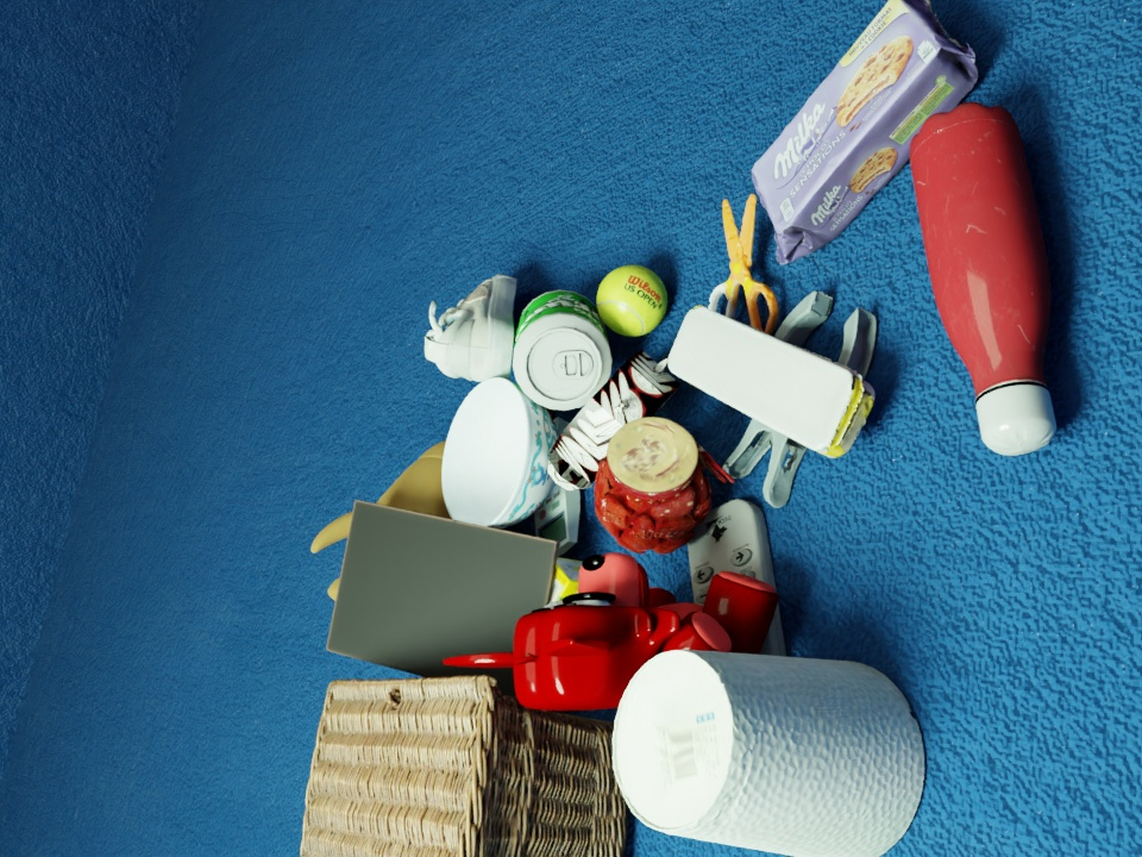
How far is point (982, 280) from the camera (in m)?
0.666
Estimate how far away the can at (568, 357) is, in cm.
101.4
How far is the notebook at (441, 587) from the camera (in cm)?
97.1
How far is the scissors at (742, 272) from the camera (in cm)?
92.0
